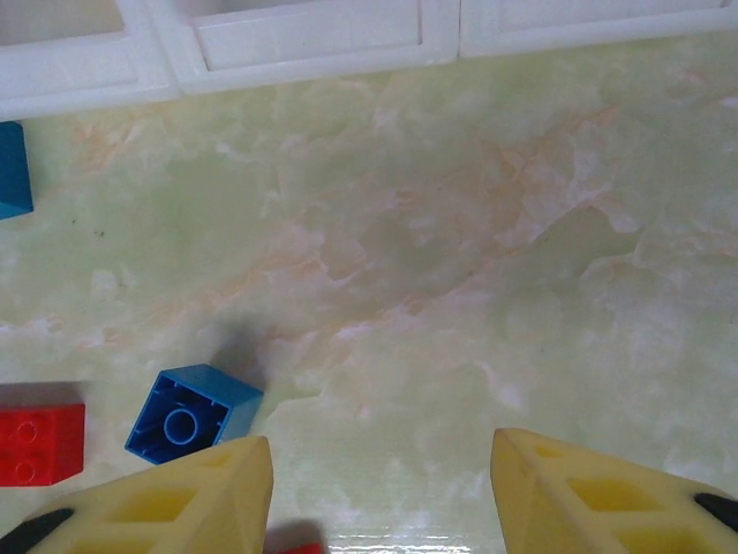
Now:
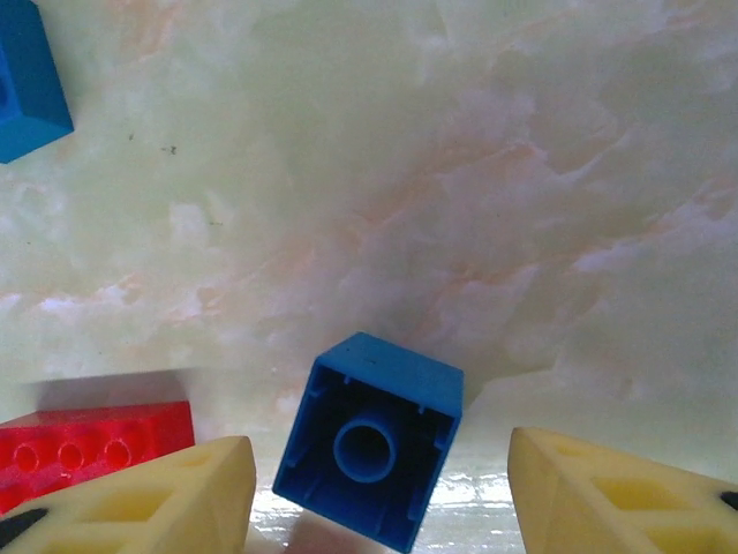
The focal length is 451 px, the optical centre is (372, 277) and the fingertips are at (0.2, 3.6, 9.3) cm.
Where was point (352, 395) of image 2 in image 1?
[179, 394]
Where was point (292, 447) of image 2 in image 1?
[140, 422]
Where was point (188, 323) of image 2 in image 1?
[93, 350]
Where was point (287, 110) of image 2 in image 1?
[180, 219]
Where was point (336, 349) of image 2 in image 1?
[178, 369]
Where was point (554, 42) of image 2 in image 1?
[338, 205]
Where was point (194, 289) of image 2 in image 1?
[101, 327]
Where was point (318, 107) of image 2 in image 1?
[200, 221]
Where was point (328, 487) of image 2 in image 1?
[164, 449]
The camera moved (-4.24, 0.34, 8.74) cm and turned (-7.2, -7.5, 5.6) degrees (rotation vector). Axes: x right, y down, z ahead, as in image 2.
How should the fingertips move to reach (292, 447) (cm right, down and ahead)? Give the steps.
Match in image 1: (140, 422)
Lens distortion: small
Corrected for the turn = (140, 422) rotated by (7.2, 7.5, -5.6) degrees = (227, 373)
Disparity in y = 373 - 447 = -74 px
Pixels from centre = 373 - 277 = 96 px
Depth = (focal length * move down - pixels from centre * move ahead) / disparity = (451 * 0.34 - 96 * 8.74) / (-74) = (153.34 - 839.04) / (-74) = -685.7 / (-74) = 9.3 cm
Right of the camera = (x - centre x) * depth / focal length = (292 - 372) * 9.3 / 451 = -1.6 cm
Down from the camera = (y - centre y) * depth / focal length = (447 - 277) * 9.3 / 451 = 3.5 cm
Offset = (right, down, depth) - fingertips = (-1.6, 3.5, 9.3) - (0.2, 3.6, 9.3) = (-1.8, -0.1, 0.0) cm
Between the fingers? yes
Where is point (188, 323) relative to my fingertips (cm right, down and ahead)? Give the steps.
Match in image 1: (93, 350)
Lens distortion: small, but there's too little parallax to triangulate reliably
Depth: about 14.6 cm
Right of the camera = (x - centre x) * depth / focal length = (188 - 372) * 14.6 / 451 = -6.0 cm
Down from the camera = (y - centre y) * depth / focal length = (323 - 277) * 14.6 / 451 = 1.5 cm
Offset = (right, down, depth) - fingertips = (-6.0, 1.5, 14.6) - (0.2, 3.6, 9.3) = (-6.2, -2.1, 5.3) cm
Between the fingers? no
